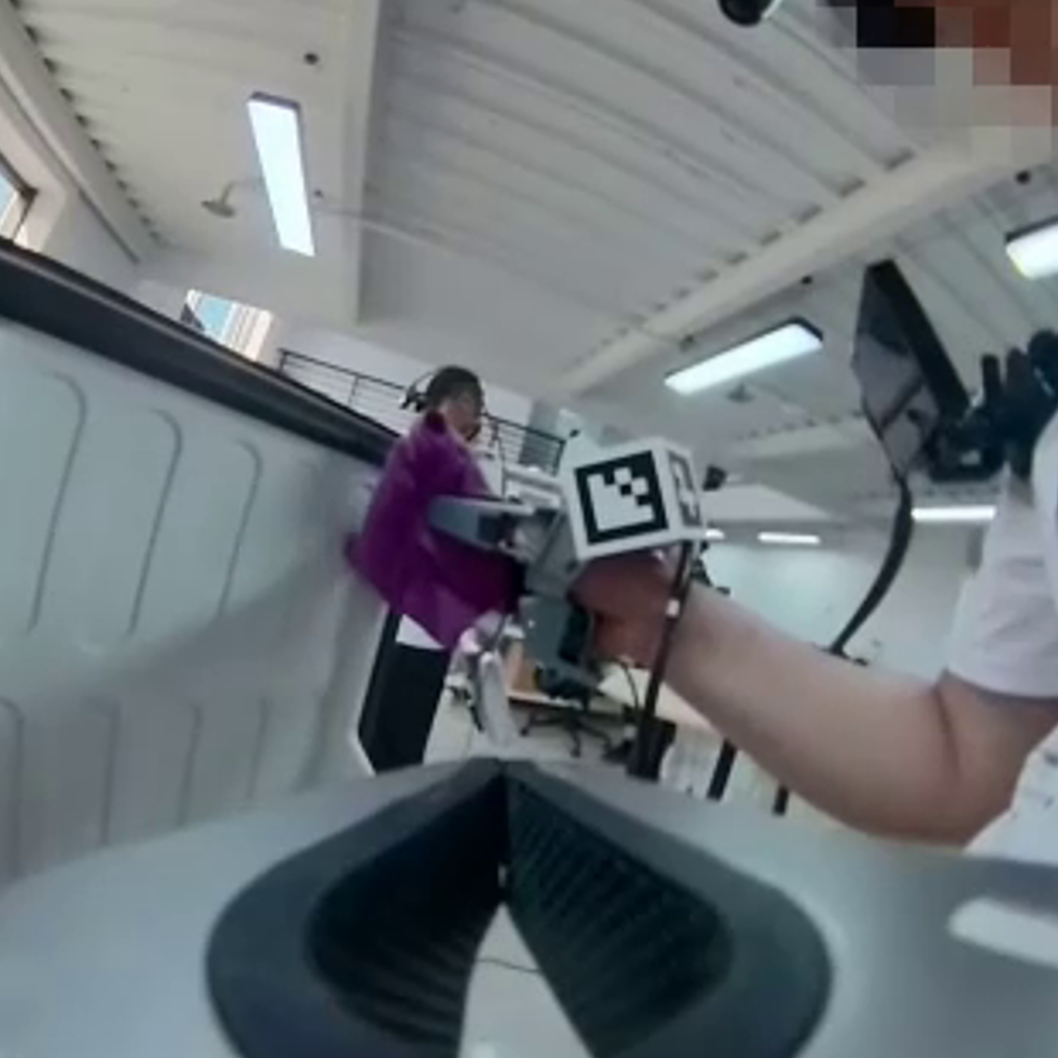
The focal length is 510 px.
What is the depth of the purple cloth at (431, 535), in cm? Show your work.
Actual size ≈ 12.7 cm
Endpoints: (384, 476), (490, 609)
Size in the image = √((490 − 384)² + (609 − 476)²) = 170 px
Distance = focal length × actual size / size in the image = 510 × 12.7 / 170 = 38.1 cm
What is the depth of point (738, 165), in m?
1.650
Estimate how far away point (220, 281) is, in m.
3.409
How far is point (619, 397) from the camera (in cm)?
401.4
